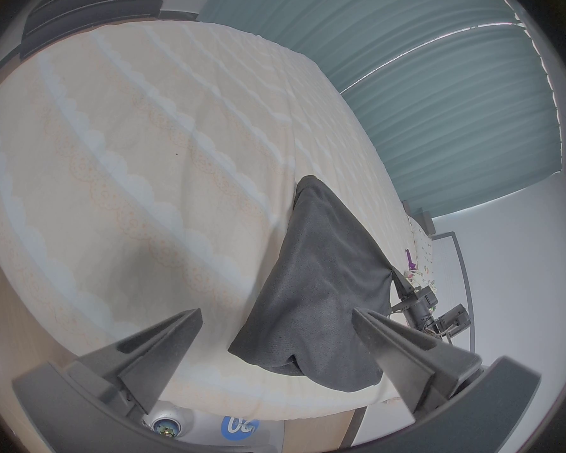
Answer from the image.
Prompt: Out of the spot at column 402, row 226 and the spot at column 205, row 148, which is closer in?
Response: spot at column 205, row 148

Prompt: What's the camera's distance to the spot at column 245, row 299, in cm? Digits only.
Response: 11.9

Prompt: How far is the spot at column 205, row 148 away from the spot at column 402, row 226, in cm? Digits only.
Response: 111.2

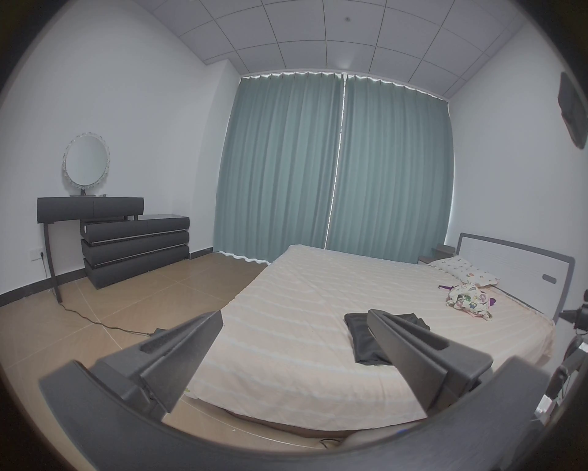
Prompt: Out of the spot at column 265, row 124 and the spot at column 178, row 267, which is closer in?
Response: spot at column 178, row 267

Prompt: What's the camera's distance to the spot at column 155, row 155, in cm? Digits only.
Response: 133.0

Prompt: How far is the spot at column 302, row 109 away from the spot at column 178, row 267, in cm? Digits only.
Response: 252.4

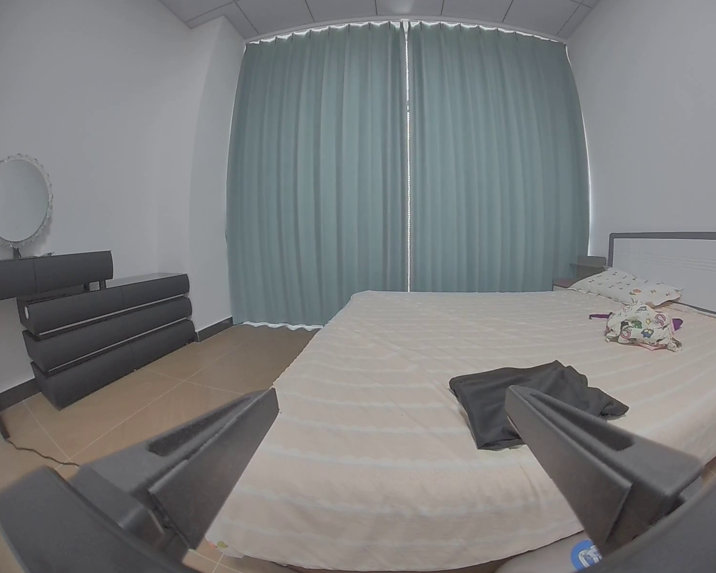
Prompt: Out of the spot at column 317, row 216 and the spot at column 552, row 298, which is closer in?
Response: spot at column 552, row 298

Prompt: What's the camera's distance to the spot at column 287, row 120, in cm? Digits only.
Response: 191.8

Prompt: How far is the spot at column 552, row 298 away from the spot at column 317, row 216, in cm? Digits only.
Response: 184.5

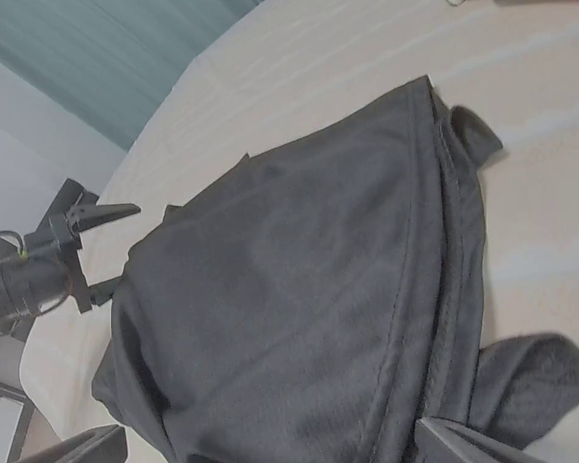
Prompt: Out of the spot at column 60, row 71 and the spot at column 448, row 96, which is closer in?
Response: spot at column 448, row 96

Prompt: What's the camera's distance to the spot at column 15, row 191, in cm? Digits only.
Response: 185.5

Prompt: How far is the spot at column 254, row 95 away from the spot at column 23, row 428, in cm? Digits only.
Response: 262.9

